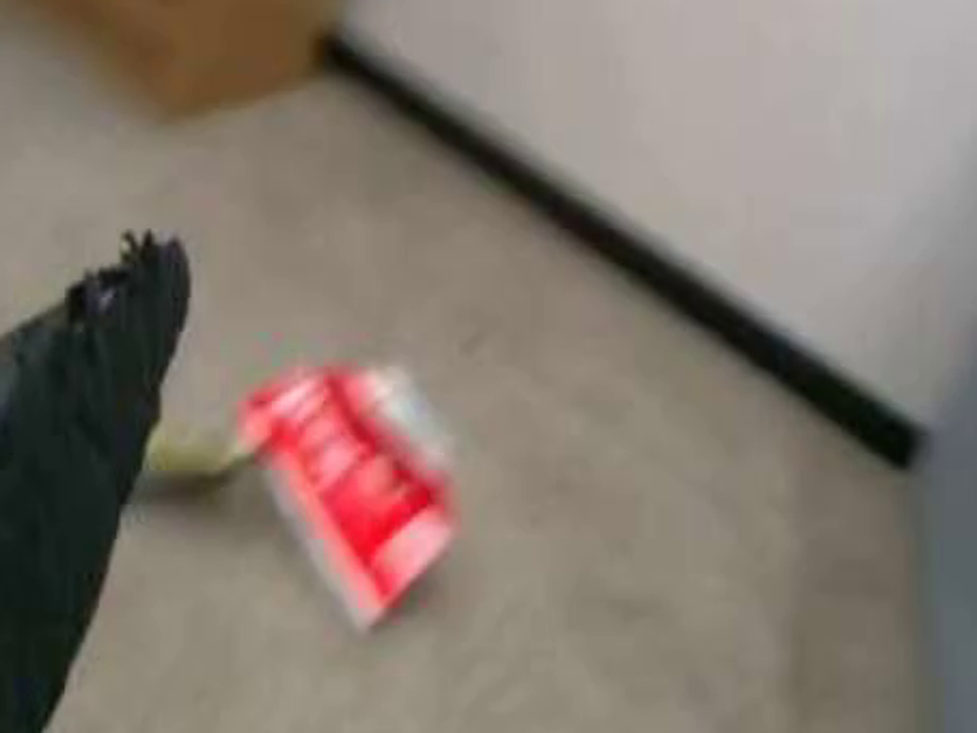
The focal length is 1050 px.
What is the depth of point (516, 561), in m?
0.75
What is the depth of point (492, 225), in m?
1.23
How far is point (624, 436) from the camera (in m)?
0.98
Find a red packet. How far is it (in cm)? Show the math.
Pixel: (348, 445)
Edge pixels: (301, 371), (422, 572)
Apparent span = sqrt((422 - 301)^2 + (572 - 371)^2) = 235 px
Real span: about 14.2 cm
Depth = focal length * real span / apparent span = 1050 * 14.2 / 235 = 63.4 cm
